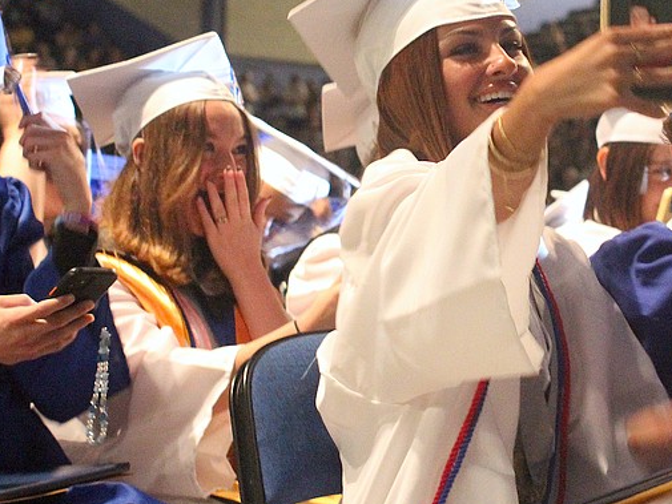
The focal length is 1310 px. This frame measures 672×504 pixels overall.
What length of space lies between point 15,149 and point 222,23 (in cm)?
1050

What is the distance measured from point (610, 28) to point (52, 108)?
2526 millimetres

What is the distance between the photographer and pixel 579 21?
55.2ft

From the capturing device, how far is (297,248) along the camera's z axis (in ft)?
14.7

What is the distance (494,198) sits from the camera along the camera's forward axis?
1.74 meters

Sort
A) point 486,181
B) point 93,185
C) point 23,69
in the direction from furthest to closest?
point 93,185
point 23,69
point 486,181

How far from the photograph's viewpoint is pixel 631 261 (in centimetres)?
228

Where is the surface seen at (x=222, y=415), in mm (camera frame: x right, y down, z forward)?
(-238, 346, 2816)

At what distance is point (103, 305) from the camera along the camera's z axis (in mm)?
2690

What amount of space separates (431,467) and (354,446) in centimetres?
17

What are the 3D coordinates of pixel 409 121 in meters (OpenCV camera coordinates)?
(0.12, -0.22, 2.22)

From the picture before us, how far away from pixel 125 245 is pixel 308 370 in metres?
1.11

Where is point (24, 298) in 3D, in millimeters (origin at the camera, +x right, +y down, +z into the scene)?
(-536, 80, 2316)

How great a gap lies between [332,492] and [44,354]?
0.59m

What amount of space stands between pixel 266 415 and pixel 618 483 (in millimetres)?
570

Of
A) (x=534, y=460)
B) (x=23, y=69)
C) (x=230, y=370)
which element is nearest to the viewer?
(x=534, y=460)

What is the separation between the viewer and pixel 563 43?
1581 centimetres

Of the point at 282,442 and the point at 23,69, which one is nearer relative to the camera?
the point at 282,442

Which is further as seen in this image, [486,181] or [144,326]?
[144,326]

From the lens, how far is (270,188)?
4.18m

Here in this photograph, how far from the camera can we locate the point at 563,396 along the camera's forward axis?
2.07m

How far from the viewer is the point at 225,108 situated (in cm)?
335

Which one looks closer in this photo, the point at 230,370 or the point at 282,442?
the point at 282,442
